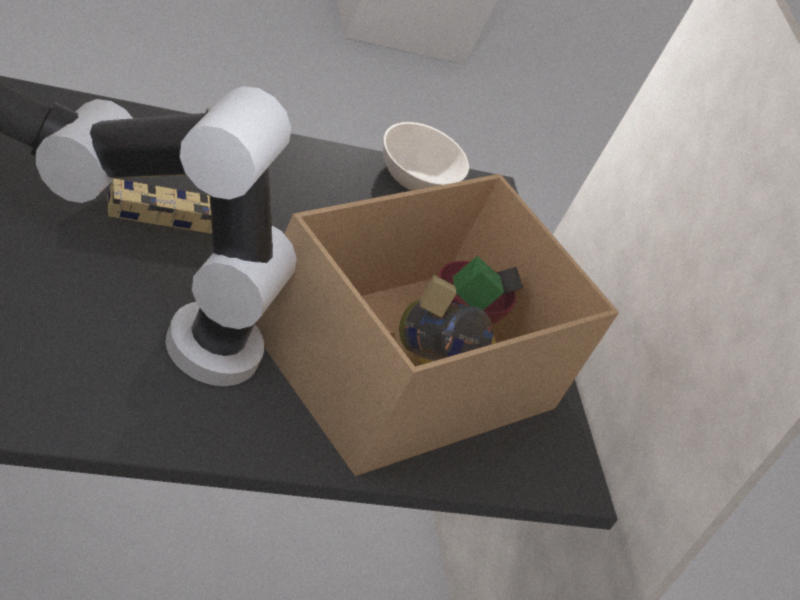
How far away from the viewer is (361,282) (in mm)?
2368

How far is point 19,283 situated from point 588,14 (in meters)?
3.216

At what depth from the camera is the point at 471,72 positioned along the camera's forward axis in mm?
4511

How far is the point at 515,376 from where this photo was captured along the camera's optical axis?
2203 mm

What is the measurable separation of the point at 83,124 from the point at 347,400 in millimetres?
523

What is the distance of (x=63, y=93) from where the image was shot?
247.8 centimetres

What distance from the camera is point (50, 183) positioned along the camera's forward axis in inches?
84.55

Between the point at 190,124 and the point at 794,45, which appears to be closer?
the point at 190,124

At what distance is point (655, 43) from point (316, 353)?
10.458 feet

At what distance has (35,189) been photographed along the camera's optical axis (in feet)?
7.542

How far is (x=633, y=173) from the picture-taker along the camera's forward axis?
2.673 metres

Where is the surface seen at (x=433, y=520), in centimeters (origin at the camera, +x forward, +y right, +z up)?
(323.3, 7.0, -46.1)

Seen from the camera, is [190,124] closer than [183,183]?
Yes

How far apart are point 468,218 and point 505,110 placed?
6.810 feet

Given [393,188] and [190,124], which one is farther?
[393,188]

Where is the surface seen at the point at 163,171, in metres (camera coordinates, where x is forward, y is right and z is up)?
(2.044, -0.313, 0.170)

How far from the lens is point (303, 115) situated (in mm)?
4057
